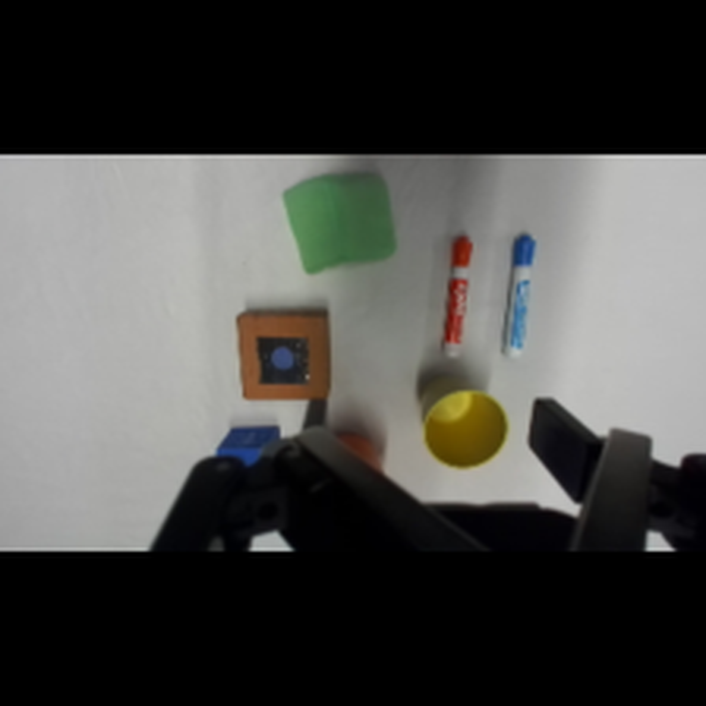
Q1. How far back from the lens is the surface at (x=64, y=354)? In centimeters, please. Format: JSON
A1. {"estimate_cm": 42.8}

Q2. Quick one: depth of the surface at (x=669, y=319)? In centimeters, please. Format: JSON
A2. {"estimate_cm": 42.1}

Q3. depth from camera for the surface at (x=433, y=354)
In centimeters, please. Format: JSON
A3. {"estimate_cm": 43.0}

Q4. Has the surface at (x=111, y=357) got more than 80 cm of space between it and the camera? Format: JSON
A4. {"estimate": false}

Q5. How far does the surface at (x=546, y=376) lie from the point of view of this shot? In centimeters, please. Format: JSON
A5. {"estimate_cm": 43.6}

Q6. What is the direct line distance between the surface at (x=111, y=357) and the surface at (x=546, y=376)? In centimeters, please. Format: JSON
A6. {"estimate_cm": 49.3}

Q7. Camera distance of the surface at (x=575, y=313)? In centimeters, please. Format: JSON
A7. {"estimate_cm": 41.9}

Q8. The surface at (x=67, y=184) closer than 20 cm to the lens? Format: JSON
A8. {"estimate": false}

